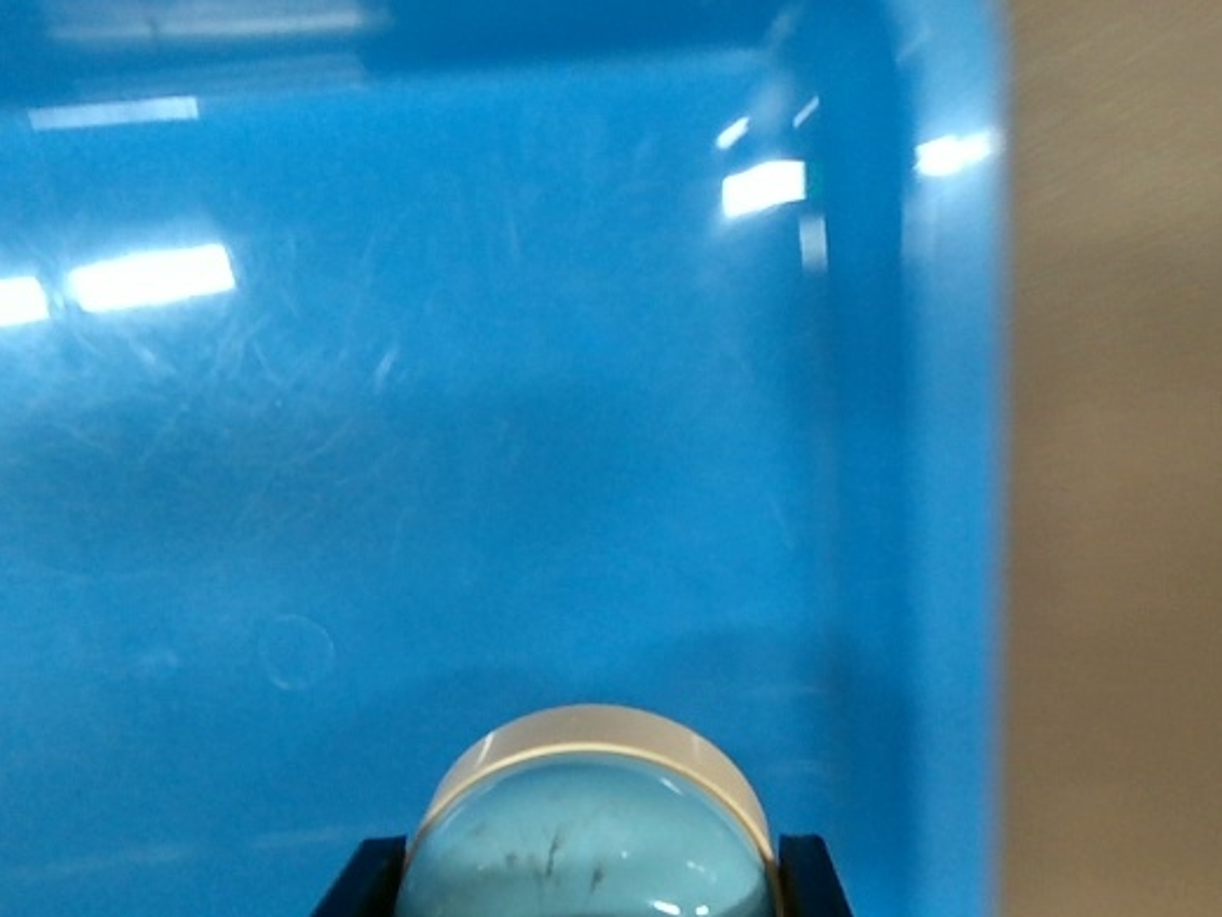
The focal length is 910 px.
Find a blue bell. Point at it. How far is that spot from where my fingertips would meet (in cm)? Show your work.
Where the fingertips would meet: at (591, 873), depth ≈ 16.4 cm
Blue bell: at (585, 915), depth ≈ 12.3 cm
Forward = object depth - fingertip depth = 12.3 - 16.4 = -4.1 cm
Right of the fingertips ≈ 0.2 cm
Down from the fingertips ≈ -0.9 cm
Distance = √(forward² + right² + down²) = √((-4.1)² + 0.2² + (-0.9)²) = 4.2 cm
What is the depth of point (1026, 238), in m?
0.175
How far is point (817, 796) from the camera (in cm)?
20.0
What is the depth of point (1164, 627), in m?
0.196
